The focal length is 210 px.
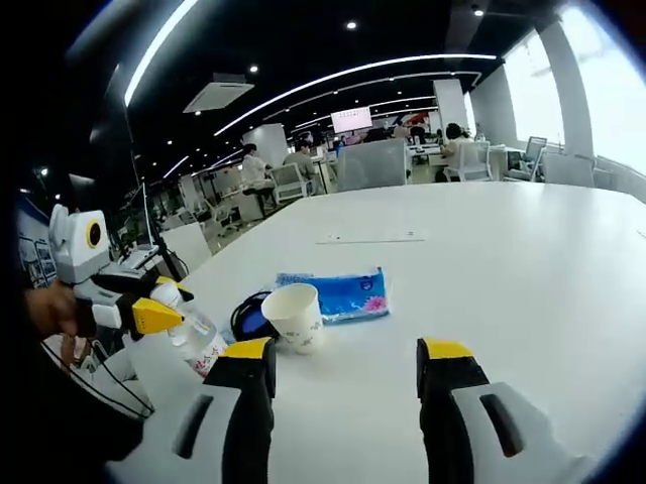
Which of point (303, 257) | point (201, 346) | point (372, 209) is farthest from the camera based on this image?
point (372, 209)

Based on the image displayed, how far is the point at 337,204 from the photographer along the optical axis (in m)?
0.961

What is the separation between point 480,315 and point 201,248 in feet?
7.821

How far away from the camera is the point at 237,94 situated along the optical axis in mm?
2715

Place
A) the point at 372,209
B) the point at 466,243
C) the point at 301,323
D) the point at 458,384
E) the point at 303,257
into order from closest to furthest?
the point at 458,384 → the point at 301,323 → the point at 466,243 → the point at 303,257 → the point at 372,209

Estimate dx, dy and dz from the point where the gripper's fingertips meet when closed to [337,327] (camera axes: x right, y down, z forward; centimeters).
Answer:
(-1.2, 6.9, 18.5)

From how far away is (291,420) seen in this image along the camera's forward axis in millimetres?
182

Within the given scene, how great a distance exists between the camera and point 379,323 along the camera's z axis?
0.302m

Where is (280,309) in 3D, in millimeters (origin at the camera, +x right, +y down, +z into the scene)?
(-82, 89, 287)

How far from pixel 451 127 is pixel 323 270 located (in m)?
2.561

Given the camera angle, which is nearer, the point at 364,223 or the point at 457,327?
the point at 457,327

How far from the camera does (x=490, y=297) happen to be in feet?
0.909

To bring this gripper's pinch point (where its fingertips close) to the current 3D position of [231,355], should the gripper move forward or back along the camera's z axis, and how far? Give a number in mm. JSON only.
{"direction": "back", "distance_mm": 50}

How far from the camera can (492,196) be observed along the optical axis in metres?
0.690

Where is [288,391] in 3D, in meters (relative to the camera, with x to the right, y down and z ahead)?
(-0.064, 0.185, 0.220)

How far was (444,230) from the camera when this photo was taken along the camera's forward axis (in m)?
0.517

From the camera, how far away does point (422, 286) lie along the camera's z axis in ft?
1.149

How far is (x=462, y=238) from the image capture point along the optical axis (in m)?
0.458

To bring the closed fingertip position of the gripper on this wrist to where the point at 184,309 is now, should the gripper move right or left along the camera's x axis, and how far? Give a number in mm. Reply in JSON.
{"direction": "left", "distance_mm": 161}

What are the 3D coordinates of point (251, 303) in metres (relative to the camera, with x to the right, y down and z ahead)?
(-0.173, 0.114, 0.392)

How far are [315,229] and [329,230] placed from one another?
0.062 m

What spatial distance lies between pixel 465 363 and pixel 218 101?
4284 mm

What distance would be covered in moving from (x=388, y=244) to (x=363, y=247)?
0.060 m

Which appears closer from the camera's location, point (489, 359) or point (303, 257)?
point (489, 359)

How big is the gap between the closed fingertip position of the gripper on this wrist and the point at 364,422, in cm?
14.2

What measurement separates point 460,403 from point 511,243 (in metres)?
0.502

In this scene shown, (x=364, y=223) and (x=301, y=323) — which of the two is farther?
(x=364, y=223)
